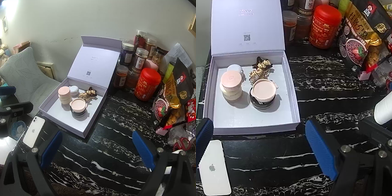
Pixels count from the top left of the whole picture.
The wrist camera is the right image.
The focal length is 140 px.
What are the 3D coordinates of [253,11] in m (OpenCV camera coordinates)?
(-0.113, -0.262, 0.361)

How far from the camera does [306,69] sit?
470mm

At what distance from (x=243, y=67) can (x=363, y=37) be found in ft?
1.349

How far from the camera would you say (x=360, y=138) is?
0.394m

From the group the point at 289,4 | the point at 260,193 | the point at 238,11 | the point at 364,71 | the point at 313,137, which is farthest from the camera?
the point at 364,71

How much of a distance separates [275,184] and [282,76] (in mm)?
309

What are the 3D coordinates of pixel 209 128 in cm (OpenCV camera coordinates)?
(-6.8, 2.7, 10.1)

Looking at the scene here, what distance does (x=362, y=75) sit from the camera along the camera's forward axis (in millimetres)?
480

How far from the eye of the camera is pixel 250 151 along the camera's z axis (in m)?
0.321

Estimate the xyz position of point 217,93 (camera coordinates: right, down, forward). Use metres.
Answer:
(-0.217, -0.010, 0.364)

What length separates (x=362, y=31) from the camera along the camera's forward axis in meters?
0.384

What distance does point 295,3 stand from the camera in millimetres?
425

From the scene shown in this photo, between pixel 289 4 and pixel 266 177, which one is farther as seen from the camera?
pixel 289 4

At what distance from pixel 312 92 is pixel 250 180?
0.303 meters

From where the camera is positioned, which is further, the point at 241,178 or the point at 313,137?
the point at 241,178

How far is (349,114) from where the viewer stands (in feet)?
1.391

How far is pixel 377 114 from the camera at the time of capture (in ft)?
1.390

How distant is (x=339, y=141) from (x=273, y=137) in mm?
186

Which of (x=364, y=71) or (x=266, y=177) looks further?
(x=364, y=71)

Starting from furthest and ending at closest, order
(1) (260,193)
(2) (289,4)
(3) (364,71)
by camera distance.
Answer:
(3) (364,71) > (2) (289,4) > (1) (260,193)

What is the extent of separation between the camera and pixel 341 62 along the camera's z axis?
52.3cm

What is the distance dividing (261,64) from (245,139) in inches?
8.31

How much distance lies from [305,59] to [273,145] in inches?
12.19
